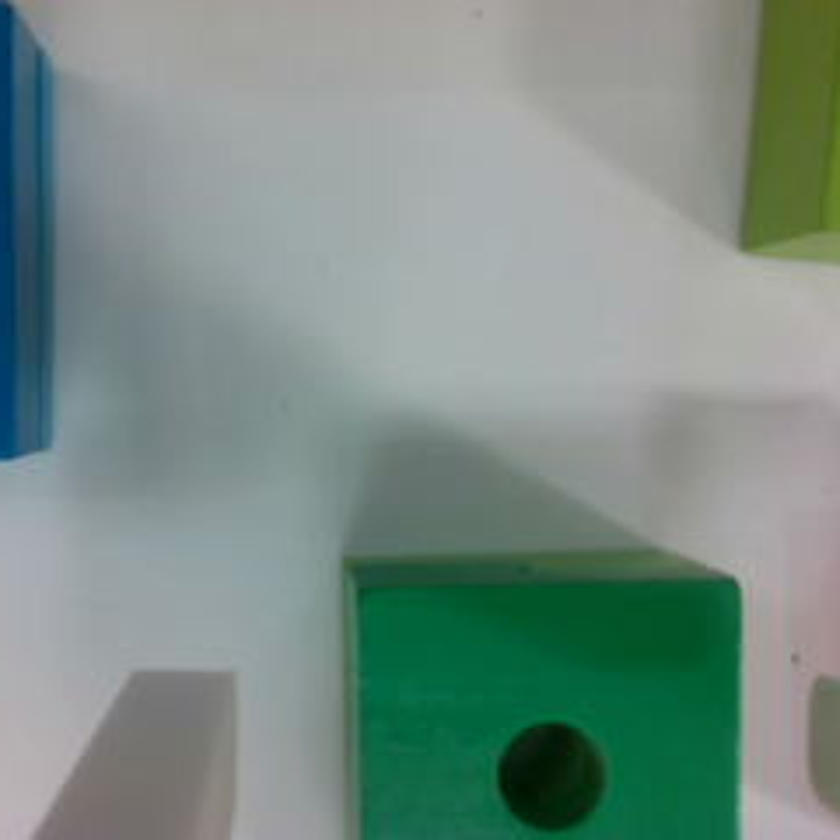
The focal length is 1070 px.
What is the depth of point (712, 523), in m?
0.197
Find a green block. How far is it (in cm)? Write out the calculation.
Location: (540, 698)
Edges: (348, 694), (740, 694)
Apparent size = 740 - 348 = 392 px
Actual size ≈ 6.0 cm
Depth = focal length · actual size / apparent size = 1070 · 6.0 / 392 = 16.4 cm
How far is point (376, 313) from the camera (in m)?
0.193
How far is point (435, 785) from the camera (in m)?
0.166
